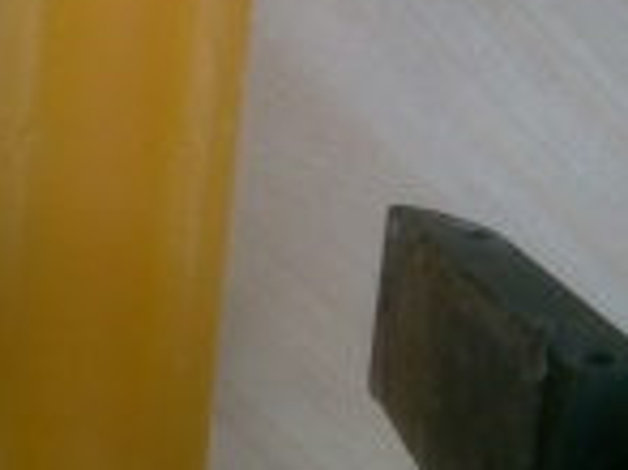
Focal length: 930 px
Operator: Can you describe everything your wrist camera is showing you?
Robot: A smooth yellow-orange object fills the left side of the view, cut off by the edge of the photo. At the lower right is a dark, worn-looking piece with small holes, probably part of my gripper. Behind them is a pale surface with faint diagonal grain, and the picture is rather blurry.
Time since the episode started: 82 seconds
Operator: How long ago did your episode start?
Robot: My episode started 82 seconds ago.
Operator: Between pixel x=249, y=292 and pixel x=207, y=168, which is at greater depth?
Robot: Pixel x=249, y=292
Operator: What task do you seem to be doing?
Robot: Unclear, possibly approaching a yellow object
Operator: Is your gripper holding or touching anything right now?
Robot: No, I can't see my gripper holding or touching anything in this view.
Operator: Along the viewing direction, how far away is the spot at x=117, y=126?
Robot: 100 mm
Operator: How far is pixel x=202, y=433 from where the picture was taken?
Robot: 109 mm
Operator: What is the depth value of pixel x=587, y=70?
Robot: 183 mm
